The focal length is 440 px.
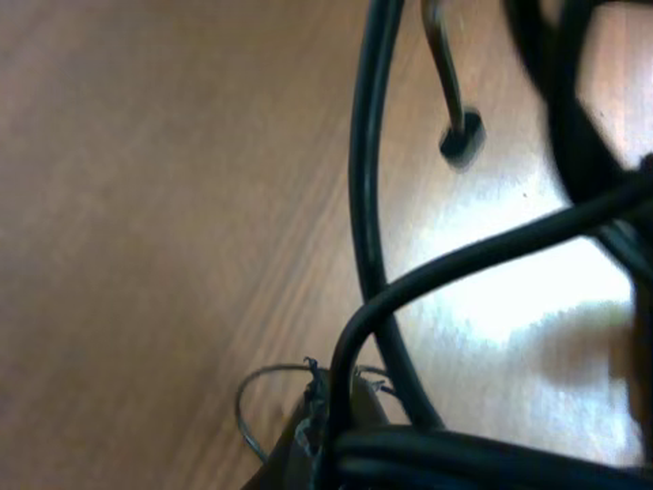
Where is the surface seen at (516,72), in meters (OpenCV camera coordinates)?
(0.223, -0.202, 0.507)

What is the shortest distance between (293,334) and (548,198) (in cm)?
29.7

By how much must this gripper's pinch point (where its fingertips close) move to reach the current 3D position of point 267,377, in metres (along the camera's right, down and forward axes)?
(-0.046, 0.062, 0.225)

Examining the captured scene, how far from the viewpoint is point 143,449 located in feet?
0.95

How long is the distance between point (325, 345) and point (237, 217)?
0.413 ft

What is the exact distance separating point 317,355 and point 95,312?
0.16 meters

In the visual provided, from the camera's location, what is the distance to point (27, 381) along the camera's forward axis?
29.1 centimetres

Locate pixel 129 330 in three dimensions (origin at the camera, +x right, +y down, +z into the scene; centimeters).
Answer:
(-13.8, 6.0, 31.6)

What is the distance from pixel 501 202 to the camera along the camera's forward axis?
0.43 meters

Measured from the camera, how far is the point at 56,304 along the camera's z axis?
31.3 centimetres

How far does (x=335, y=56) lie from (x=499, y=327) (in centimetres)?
31.3

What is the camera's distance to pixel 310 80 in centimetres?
43.8

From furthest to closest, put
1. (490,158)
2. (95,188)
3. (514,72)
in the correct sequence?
(514,72) > (490,158) > (95,188)

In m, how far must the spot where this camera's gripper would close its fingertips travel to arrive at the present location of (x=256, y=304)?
0.25

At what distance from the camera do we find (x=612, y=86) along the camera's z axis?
0.53 meters

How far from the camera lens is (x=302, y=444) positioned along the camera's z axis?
0.215 feet

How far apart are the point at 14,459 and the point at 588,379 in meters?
0.43

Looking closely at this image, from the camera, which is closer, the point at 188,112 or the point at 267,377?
the point at 267,377

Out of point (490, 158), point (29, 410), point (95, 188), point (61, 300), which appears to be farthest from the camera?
point (490, 158)

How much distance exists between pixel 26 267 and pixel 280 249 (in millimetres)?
180

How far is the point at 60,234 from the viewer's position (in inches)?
13.11

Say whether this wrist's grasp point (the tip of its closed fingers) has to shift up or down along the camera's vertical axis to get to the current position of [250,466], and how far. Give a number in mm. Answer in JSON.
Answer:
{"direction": "down", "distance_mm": 114}

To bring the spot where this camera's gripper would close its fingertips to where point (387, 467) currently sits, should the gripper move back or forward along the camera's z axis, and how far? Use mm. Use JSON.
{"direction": "back", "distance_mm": 35}

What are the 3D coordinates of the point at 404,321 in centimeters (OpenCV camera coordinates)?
(6.4, 6.3, 35.8)

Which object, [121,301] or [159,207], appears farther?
[159,207]

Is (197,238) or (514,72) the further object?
(514,72)

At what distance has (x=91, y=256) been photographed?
331mm
